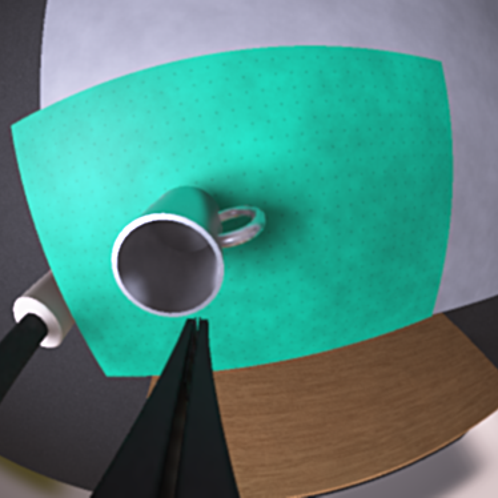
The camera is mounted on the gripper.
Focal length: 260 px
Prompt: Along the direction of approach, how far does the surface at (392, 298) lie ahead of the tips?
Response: approx. 18.4 cm

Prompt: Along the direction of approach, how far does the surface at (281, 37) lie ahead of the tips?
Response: approx. 17.8 cm

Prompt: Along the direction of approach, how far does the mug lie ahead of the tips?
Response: approx. 17.2 cm

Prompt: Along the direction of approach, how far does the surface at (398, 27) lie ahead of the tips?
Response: approx. 18.1 cm

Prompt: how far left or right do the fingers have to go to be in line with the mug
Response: 3.8 cm to the left

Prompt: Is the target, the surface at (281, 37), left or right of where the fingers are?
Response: right

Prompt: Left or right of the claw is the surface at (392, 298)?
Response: right

